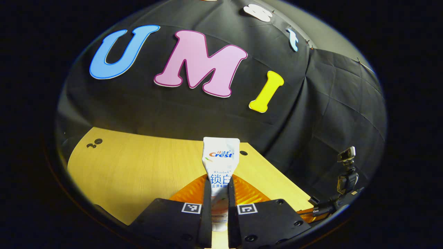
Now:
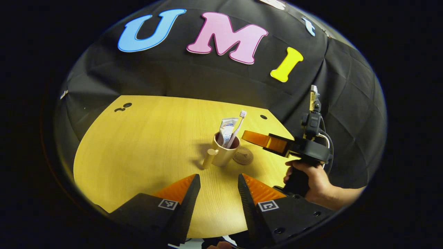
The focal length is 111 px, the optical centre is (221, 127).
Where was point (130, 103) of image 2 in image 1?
[101, 140]
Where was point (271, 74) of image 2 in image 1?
[250, 106]
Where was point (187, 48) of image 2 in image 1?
[155, 80]
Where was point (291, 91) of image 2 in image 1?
[271, 121]
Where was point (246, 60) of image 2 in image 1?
[222, 93]
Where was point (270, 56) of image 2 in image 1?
[248, 83]
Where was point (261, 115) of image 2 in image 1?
[240, 151]
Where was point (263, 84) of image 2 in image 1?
[241, 118]
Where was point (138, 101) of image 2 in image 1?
[108, 138]
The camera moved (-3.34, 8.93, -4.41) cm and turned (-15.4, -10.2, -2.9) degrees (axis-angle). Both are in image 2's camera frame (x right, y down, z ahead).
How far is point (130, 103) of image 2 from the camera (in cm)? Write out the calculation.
In image 1: (101, 140)
Lens distortion: too large to triangulate
Depth by eye: about 44.0 cm
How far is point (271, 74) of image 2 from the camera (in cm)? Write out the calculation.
In image 1: (250, 106)
Lens distortion: too large to triangulate
Depth by eye: about 55.6 cm
